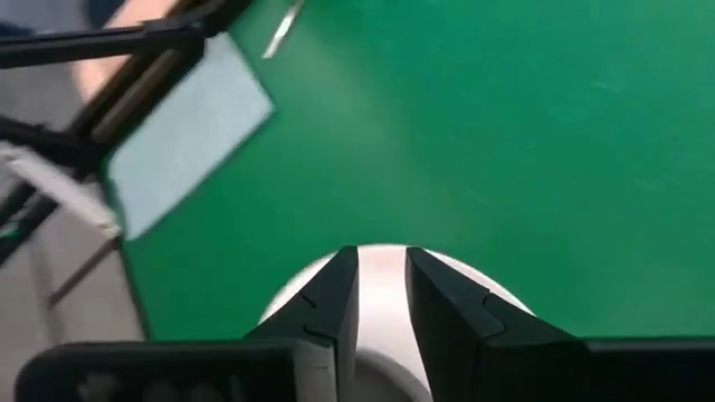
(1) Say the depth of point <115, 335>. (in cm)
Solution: 42.1 centimetres
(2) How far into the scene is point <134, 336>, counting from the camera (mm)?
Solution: 407 millimetres
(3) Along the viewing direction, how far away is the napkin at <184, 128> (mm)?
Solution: 404 millimetres
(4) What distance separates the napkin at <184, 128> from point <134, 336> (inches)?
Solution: 9.5 inches
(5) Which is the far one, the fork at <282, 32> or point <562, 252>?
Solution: The fork at <282, 32>
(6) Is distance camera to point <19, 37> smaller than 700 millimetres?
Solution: Yep
